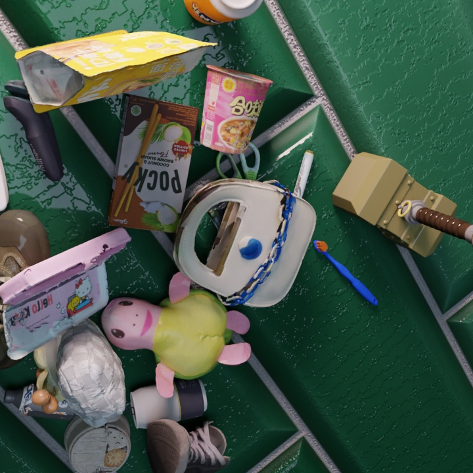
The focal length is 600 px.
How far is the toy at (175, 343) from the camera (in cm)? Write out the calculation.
Edges: (101, 314), (251, 352)
Physical span ≈ 23.7 cm
Apparent span = √((251 − 101)² + (352 − 314)²) = 155 px
Distance from the camera = focal length × physical span ÷ apparent span = 600 × 23.7 ÷ 155 = 91.7 cm
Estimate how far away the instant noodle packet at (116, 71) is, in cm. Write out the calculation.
Edges: (26, 87), (215, 43)
Physical span ≈ 23.2 cm
Apparent span = √((215 − 26)² + (87 − 43)²) = 194 px
Distance from the camera = focal length × physical span ÷ apparent span = 600 × 23.2 ÷ 194 = 71.8 cm
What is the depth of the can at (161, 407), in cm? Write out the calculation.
Edges: (131, 409), (206, 394)
Physical span ≈ 12.3 cm
Apparent span = √((206 − 131)² + (409 − 394)²) = 76 px
Distance from the camera = focal length × physical span ÷ apparent span = 600 × 12.3 ÷ 76 = 97.1 cm
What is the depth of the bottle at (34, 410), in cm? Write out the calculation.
Edges: (9, 389), (69, 420)
Physical span ≈ 10.1 cm
Apparent span = √((69 − 9)² + (420 − 389)²) = 68 px
Distance from the camera = focal length × physical span ÷ apparent span = 600 × 10.1 ÷ 68 = 89.1 cm
